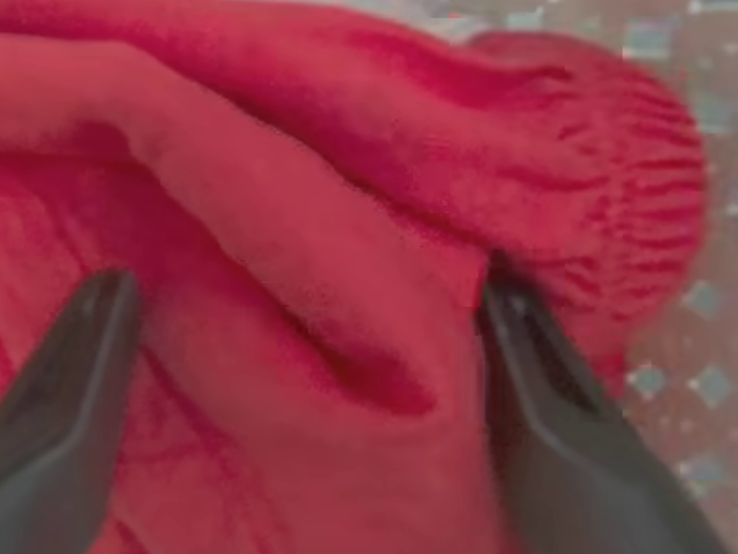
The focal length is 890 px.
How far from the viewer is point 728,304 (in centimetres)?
10.5

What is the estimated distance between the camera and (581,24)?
0.11 m

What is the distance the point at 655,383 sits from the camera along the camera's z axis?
115 mm

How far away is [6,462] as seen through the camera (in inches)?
2.99

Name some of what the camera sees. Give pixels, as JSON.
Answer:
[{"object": "gathered elastic hem", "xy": [621, 154]}]

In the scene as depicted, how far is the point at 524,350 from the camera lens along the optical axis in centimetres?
9.4
